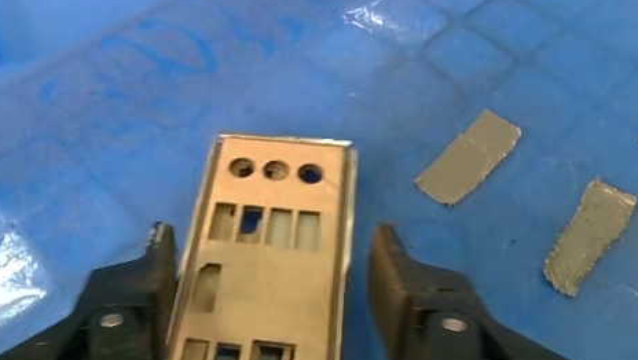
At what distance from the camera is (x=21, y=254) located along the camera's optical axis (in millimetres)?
190

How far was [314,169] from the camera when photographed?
0.203 meters

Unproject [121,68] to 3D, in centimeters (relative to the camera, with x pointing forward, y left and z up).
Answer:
(25.0, 8.4, 4.7)

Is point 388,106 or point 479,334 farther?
point 388,106

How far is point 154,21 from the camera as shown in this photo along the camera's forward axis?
27.0 centimetres

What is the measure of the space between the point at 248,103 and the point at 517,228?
110 millimetres

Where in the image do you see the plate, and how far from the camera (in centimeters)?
(267, 308), 16.6 centimeters

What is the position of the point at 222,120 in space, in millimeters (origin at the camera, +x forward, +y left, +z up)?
(234, 38, 23)

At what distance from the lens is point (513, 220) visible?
8.25 inches

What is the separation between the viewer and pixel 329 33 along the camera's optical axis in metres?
0.269

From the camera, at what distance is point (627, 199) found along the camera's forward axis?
0.217 metres

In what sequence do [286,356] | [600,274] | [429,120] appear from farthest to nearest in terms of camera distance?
[429,120] > [600,274] > [286,356]

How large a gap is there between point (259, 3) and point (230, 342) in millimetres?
175

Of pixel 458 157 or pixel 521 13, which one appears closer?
pixel 458 157

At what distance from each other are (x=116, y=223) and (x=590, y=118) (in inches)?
7.09

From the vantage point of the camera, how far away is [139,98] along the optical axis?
9.42 inches

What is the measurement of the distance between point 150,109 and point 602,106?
0.175 m

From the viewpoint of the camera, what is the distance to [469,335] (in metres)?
0.119
